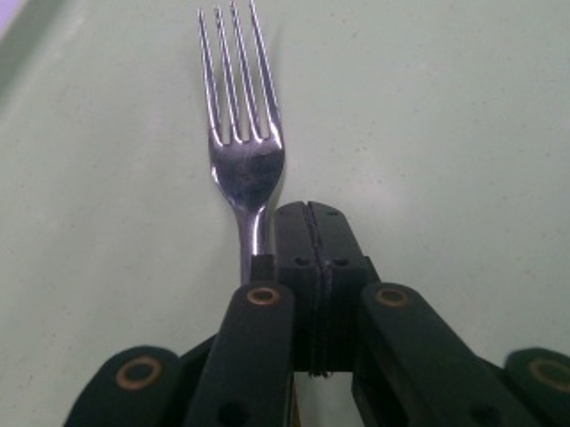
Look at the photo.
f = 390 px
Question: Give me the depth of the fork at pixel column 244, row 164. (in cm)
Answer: The camera is 12.5 cm from the fork at pixel column 244, row 164.

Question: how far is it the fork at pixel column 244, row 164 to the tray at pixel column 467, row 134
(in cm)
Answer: Estimated: 7.1 cm.

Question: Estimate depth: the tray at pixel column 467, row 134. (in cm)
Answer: 12.4 cm.

